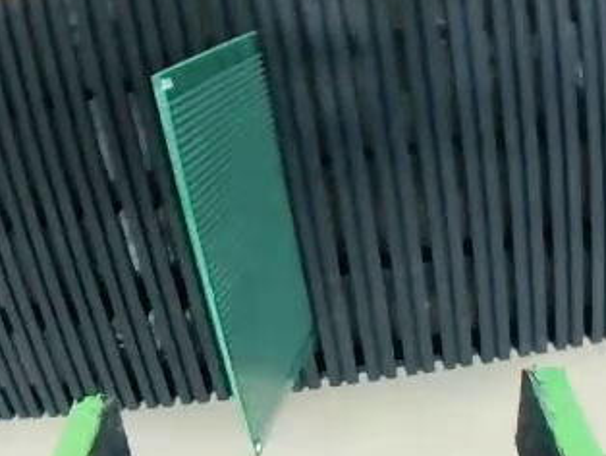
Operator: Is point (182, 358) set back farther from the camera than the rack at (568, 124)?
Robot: yes
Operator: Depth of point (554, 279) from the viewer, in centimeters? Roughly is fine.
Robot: 27 cm
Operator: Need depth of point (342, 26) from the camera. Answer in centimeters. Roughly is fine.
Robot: 23 cm
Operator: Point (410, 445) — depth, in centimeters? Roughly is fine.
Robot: 32 cm
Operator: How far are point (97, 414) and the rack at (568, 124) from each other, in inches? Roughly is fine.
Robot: 8 in
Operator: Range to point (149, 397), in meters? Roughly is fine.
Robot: 0.29 m
